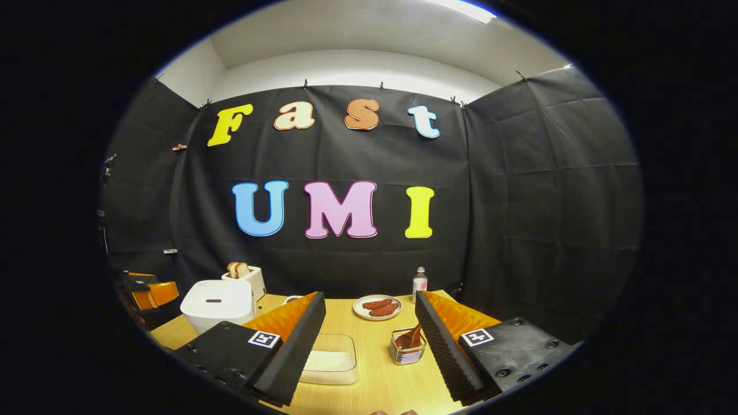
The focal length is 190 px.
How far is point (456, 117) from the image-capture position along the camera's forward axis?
3.669 ft

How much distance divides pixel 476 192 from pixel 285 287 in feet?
4.177

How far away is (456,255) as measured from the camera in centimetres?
99.5

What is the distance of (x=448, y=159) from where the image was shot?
1044mm

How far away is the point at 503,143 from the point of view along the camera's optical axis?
0.827m

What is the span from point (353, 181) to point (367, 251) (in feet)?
1.329

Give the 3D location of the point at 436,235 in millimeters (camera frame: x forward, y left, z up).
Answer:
(977, -372, -145)

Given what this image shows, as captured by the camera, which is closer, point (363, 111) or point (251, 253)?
point (251, 253)

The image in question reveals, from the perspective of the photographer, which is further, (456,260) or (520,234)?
(456,260)

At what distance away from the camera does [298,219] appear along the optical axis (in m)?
0.851

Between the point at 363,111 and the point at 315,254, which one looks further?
the point at 363,111

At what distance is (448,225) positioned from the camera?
39.34 inches

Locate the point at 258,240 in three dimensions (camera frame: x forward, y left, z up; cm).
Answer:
(80.1, 56.5, -16.1)

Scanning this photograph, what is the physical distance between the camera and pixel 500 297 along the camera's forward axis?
0.699m

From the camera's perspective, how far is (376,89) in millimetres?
990

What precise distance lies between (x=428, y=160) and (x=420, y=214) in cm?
36.9

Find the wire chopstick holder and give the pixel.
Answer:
(407,353)

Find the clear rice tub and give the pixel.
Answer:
(331, 358)

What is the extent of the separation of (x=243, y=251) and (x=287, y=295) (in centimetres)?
36.0
